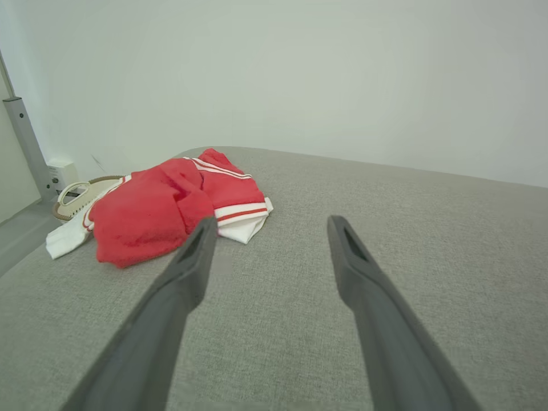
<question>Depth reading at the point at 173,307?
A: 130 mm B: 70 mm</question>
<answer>B</answer>
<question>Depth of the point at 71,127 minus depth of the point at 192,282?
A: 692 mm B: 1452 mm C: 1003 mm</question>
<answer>A</answer>
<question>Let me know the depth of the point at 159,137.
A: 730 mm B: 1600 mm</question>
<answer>A</answer>
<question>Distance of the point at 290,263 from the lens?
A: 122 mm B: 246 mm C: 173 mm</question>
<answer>B</answer>
